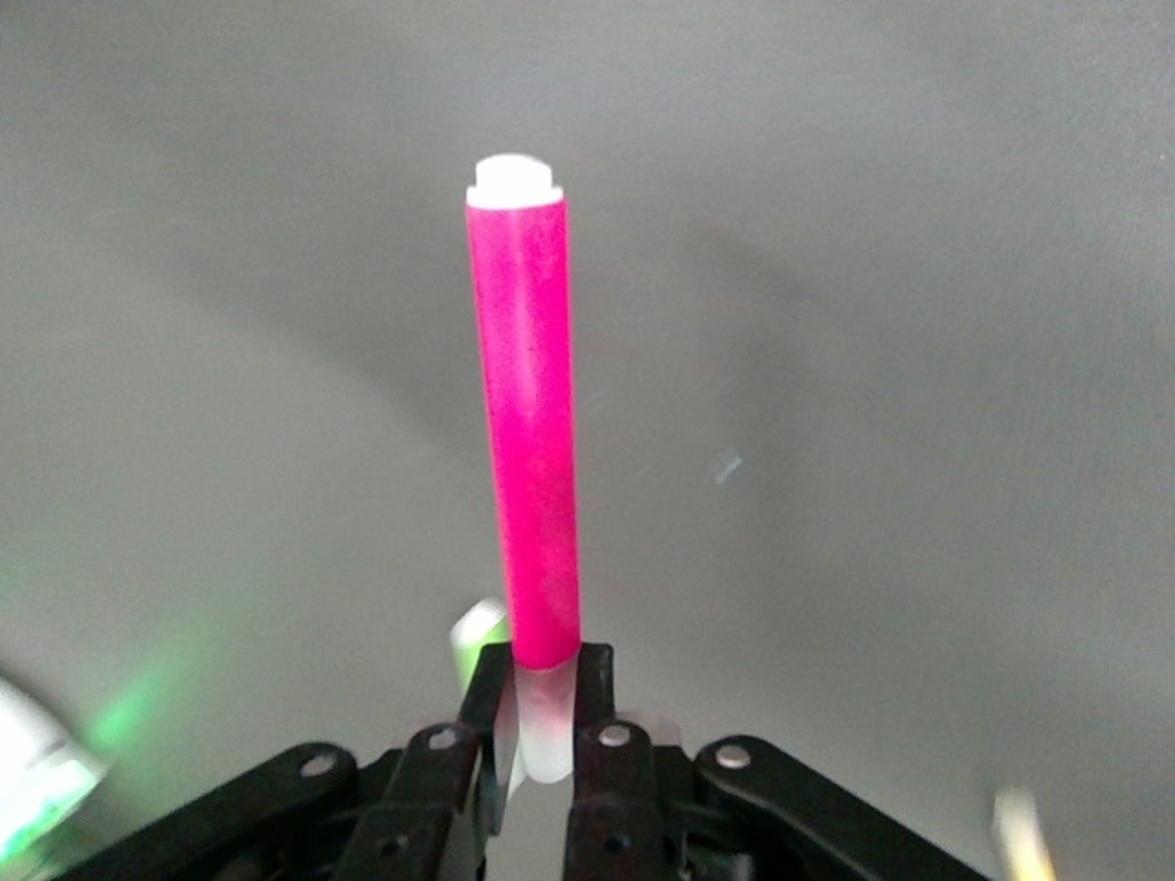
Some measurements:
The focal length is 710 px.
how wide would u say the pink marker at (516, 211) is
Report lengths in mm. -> About 14mm.
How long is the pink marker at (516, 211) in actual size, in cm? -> It measures roughly 17.1cm.
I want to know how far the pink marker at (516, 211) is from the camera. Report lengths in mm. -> Approximately 94mm.
